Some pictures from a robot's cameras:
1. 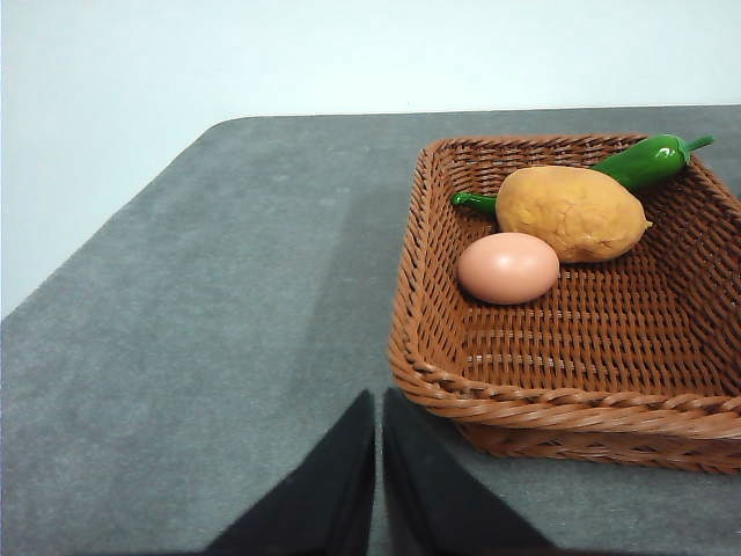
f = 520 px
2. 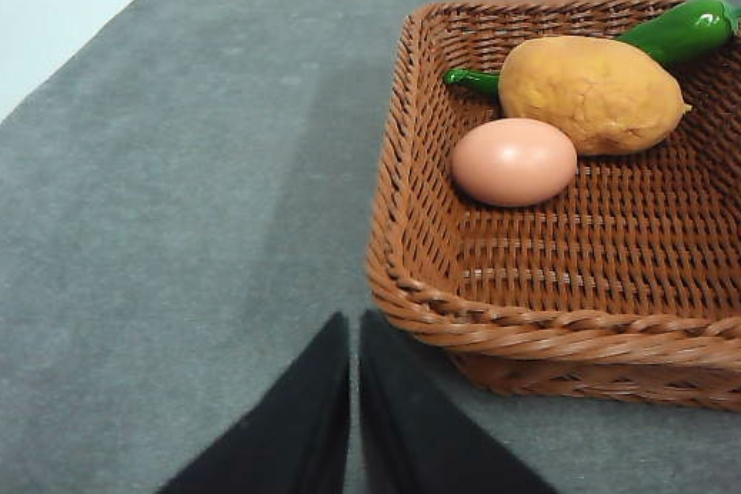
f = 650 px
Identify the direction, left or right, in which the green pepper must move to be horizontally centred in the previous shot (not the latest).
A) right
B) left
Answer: B
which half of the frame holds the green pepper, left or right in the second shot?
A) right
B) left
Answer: A
